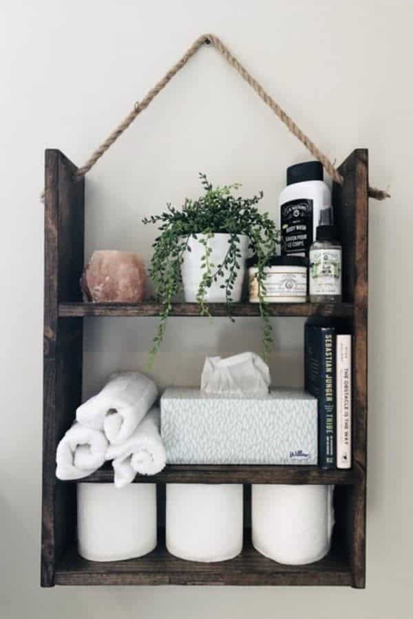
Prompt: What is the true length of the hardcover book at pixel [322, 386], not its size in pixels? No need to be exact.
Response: 201 mm.

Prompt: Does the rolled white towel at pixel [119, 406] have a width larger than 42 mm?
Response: Yes.

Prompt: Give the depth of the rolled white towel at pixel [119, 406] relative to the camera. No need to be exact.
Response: 1133 mm.

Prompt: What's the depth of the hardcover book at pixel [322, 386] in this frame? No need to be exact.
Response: 1165 mm.

